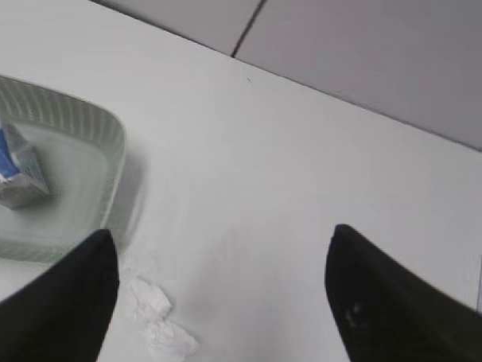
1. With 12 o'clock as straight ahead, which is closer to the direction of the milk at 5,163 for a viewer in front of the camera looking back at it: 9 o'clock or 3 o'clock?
3 o'clock
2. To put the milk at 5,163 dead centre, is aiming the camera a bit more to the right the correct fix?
No
